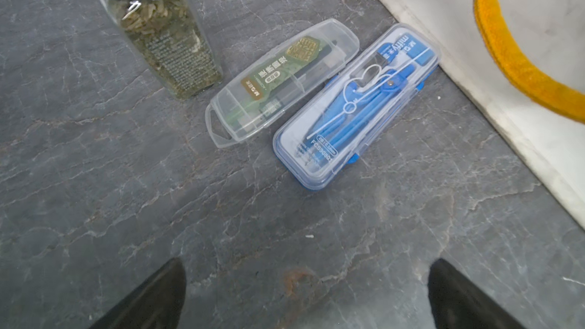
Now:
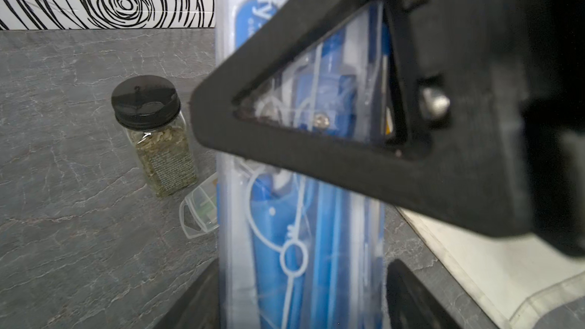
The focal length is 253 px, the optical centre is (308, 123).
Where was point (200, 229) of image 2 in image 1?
[230, 137]
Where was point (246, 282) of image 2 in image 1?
moved
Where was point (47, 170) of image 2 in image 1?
[64, 69]
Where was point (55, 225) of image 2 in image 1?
[79, 127]
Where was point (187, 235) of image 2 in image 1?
[215, 142]
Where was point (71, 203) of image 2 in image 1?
[91, 105]
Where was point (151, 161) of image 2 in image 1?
[150, 48]
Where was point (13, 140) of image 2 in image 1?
[27, 37]
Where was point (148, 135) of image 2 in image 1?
[135, 7]
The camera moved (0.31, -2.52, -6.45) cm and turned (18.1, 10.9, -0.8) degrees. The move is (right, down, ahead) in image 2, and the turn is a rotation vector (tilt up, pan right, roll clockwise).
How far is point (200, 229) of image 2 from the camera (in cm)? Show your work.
Same point in image 1: (230, 137)
Lens distortion: small, but non-square pixels can throw off triangulation
Estimated depth ~ 23.3 cm
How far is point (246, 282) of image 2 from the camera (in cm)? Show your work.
Same point in image 1: it moved, so can't triangulate
Estimated depth ~ 7.7 cm
